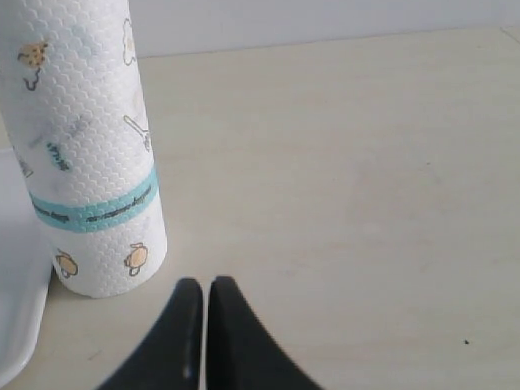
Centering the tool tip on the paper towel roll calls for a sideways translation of 69 millimetres to the left.
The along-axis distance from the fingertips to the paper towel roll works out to 155 millimetres.
